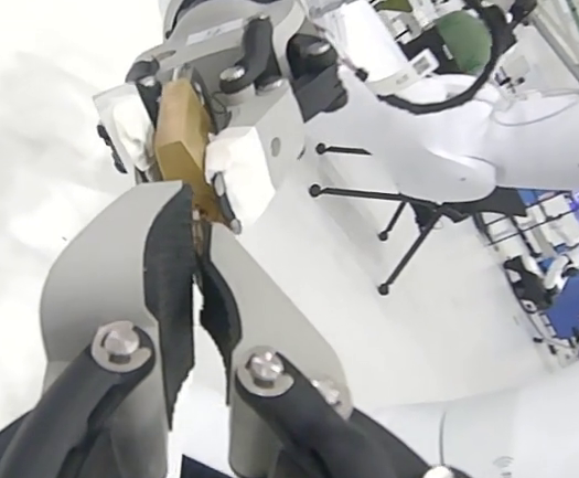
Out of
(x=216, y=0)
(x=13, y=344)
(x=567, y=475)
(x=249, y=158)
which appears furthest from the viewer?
(x=567, y=475)

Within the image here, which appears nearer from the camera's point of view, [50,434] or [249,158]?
[50,434]

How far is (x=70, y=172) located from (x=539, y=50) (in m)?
5.910

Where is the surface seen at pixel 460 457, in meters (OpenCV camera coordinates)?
(0.117, 0.151, 0.382)

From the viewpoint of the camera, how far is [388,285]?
2857mm

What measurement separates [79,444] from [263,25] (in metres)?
0.141

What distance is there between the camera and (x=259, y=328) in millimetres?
98

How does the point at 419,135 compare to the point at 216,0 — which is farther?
the point at 419,135

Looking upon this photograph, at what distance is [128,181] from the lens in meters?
0.440

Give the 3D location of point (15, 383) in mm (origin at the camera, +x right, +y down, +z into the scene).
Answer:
(-153, 82, 278)

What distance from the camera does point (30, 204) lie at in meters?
0.338

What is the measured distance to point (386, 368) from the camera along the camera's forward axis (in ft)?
8.217

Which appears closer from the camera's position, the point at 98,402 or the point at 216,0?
the point at 98,402

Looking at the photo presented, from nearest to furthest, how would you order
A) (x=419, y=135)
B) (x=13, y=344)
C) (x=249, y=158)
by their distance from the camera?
(x=249, y=158) → (x=13, y=344) → (x=419, y=135)

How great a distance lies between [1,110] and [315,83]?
0.925ft

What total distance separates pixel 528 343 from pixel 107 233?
5695mm

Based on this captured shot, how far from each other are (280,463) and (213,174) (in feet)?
0.226

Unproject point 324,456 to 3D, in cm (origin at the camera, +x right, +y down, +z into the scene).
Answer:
(0.5, 3.1, 7.7)

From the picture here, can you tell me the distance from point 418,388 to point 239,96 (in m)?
2.784

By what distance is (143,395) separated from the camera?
77 mm

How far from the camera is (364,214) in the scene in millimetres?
3157

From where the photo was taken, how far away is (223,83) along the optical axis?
0.518 ft

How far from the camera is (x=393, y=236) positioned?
11.108ft
